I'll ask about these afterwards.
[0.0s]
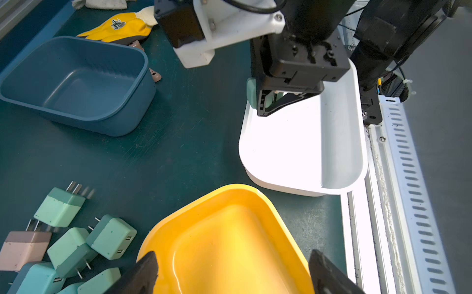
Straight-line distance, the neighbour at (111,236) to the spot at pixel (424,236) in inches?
16.5
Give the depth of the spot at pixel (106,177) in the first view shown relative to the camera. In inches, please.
10.7
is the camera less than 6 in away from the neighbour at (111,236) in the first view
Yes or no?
no
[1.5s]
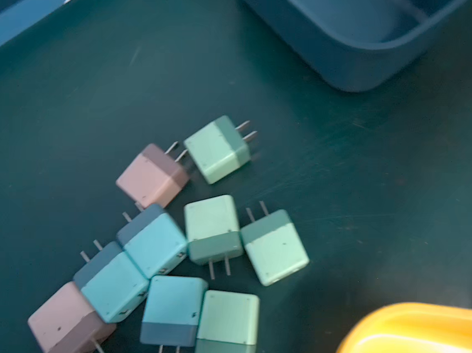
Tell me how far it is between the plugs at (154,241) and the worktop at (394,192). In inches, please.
7.9
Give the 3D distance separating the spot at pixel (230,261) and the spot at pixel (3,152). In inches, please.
9.6
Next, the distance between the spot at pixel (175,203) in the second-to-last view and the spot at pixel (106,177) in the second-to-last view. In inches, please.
5.0
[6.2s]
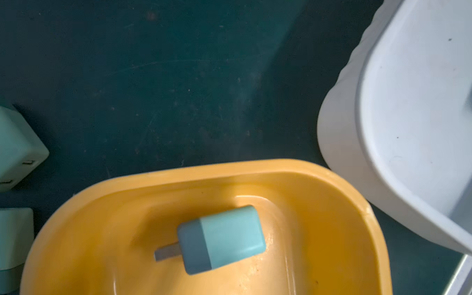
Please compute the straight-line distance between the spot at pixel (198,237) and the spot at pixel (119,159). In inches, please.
3.1
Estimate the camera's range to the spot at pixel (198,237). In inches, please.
4.6
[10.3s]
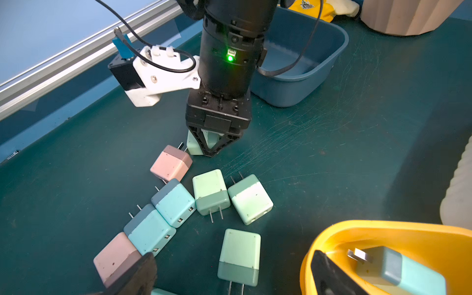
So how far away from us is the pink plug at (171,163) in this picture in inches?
8.7
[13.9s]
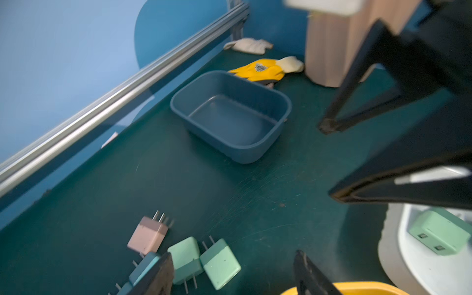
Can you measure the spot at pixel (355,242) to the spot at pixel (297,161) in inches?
5.5
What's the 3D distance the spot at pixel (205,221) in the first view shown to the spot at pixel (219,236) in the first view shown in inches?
1.0
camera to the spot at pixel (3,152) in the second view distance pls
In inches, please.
11.9
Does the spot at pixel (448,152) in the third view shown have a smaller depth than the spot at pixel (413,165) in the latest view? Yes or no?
no
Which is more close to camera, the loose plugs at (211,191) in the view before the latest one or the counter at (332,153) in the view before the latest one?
loose plugs
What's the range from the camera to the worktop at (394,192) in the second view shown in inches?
8.9
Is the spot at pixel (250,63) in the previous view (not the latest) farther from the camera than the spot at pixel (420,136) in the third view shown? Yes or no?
no
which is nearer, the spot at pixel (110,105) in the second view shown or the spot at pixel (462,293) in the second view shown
spot at pixel (462,293) in the second view shown
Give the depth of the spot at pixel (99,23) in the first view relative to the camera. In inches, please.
17.2
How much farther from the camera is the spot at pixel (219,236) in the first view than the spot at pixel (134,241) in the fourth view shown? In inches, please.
2.0
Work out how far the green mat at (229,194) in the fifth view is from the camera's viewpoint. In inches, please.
11.4
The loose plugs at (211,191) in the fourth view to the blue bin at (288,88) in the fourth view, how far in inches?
6.9
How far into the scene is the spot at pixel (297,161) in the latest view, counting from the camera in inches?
12.2
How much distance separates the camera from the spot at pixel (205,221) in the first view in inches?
9.2
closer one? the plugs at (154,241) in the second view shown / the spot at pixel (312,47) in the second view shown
plugs at (154,241) in the second view shown
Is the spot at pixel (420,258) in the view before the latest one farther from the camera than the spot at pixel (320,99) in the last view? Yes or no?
no
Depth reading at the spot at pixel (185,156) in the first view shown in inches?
11.1
